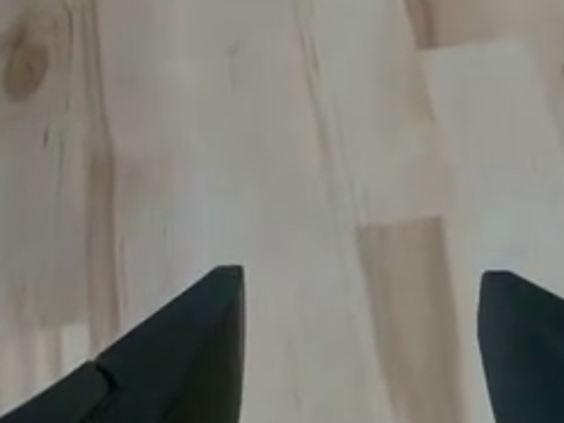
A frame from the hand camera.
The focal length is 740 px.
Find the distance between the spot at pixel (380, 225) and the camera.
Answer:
roughly 25.9 cm
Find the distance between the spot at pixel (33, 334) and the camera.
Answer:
roughly 24.7 cm
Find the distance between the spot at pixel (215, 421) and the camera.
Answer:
roughly 8.7 cm
